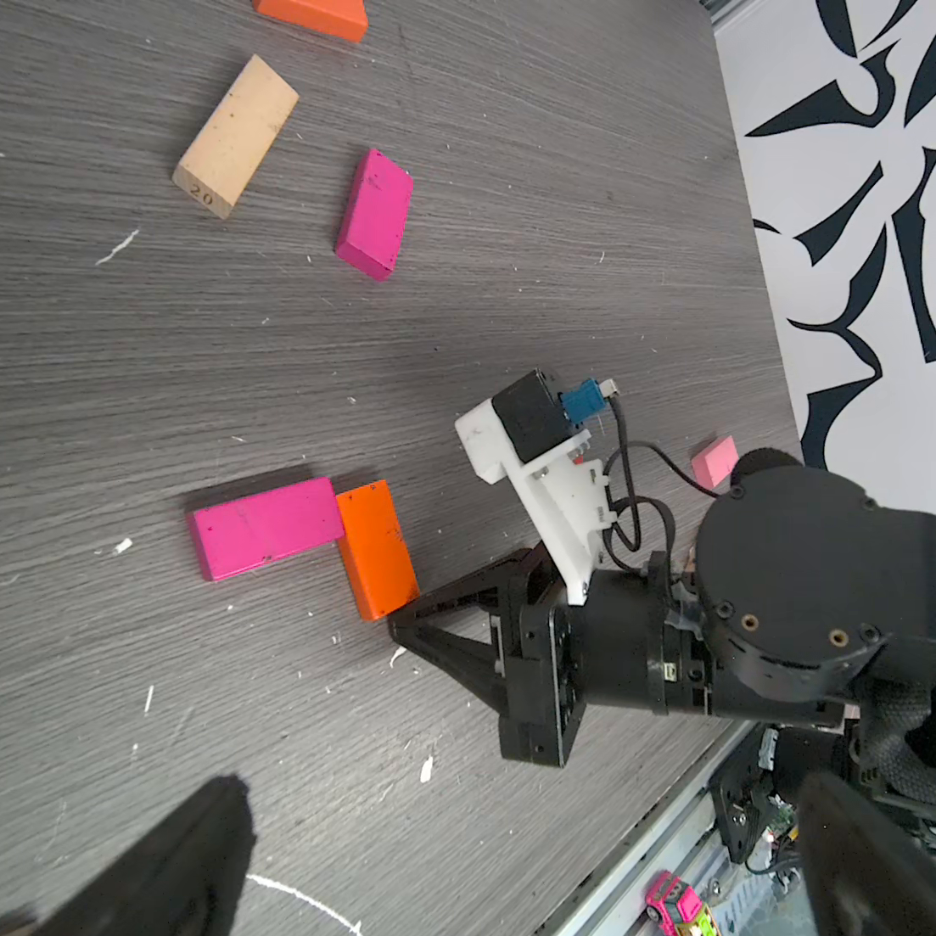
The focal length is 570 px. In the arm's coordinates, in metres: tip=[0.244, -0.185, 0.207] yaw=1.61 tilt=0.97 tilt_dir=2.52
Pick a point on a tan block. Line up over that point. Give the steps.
Tan block: at (215, 171)
Going straight down, the gripper lands at: (201, 711)
Gap right in the picture ≈ -0.026 m (measured in the arm's xy plane; from this camera angle, the point appears right of the landing spot)
Gap up in the picture ≈ 0.214 m
Picture right, in the arm's axes = (cos(yaw), sin(yaw)) = (cos(1.61), sin(1.61)) = (-0.039, 0.999)
Picture up, in the arm's axes = (-sin(yaw), cos(yaw)) = (-0.999, -0.039)
Move = gap right × picture right + gap up × picture up = -0.026 × (-0.039, 0.999) + 0.214 × (-0.999, -0.039) = (-0.213, -0.034) m
Target = tip + move = (0.244, -0.185) + (-0.213, -0.034) = (0.031, -0.219) m
Distance to move = √((-0.213)² + (-0.034)²) = 0.216 m
Lined up to begin with (within 0.02 m)? 0.216 ≥ 0.02, so no
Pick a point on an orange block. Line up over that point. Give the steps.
Orange block: at (372, 549)
Going straight down, the gripper lands at: (201, 711)
Gap right in the picture ≈ 0.065 m
Gap up in the picture ≈ 0.067 m
Picture right, in the arm's axes = (cos(yaw), sin(yaw)) = (cos(1.61), sin(1.61)) = (-0.039, 0.999)
Picture up, in the arm's axes = (-sin(yaw), cos(yaw)) = (-0.999, -0.039)
Move = gap right × picture right + gap up × picture up = 0.065 × (-0.039, 0.999) + 0.067 × (-0.999, -0.039) = (-0.069, 0.062) m
Target = tip + move = (0.244, -0.185) + (-0.069, 0.062) = (0.175, -0.123) m
Distance to move = √((-0.069)² + 0.062²) = 0.093 m
Lined up to begin with (within 0.02 m)? 0.093 ≥ 0.02, so no
